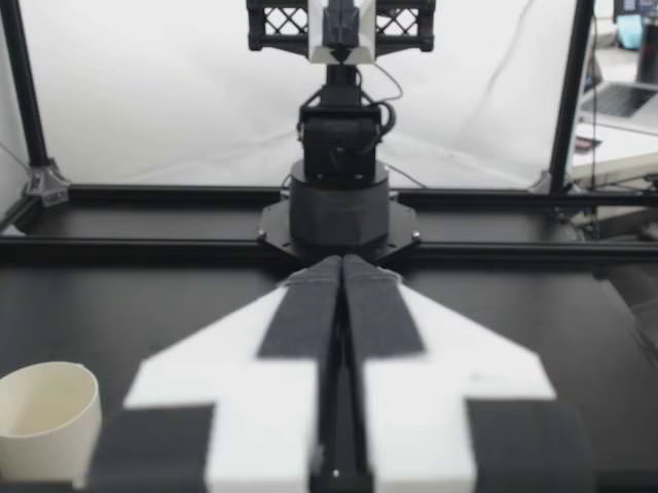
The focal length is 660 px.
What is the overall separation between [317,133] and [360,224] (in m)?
0.110

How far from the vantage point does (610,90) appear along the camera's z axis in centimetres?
132.4

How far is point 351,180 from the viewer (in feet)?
2.294

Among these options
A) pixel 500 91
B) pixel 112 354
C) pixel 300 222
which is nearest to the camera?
pixel 112 354

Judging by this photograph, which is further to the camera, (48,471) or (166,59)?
(166,59)

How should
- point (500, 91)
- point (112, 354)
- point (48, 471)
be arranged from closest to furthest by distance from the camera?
point (48, 471), point (112, 354), point (500, 91)

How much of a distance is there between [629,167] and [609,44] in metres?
0.742

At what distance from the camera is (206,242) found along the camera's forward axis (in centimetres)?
72.8

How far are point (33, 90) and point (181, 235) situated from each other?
25.6cm

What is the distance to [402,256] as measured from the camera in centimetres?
72.4

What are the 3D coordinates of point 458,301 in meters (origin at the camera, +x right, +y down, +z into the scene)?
(0.113, 0.061, 0.680)

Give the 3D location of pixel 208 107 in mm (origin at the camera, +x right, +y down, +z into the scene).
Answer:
(-194, -186, 901)

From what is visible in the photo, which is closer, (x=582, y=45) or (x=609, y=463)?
(x=609, y=463)

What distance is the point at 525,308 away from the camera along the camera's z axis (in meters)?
0.674

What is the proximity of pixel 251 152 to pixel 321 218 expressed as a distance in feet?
0.959

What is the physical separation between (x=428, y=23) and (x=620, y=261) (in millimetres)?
372

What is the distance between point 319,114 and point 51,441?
0.384m

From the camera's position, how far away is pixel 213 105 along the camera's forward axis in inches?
35.50

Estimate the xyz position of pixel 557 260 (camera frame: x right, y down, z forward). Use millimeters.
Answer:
(240, 20, 756)

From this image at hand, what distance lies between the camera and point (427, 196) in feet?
2.819

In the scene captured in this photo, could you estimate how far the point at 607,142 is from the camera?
108.8 centimetres

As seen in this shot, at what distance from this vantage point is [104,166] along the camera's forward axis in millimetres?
887

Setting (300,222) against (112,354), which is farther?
(300,222)
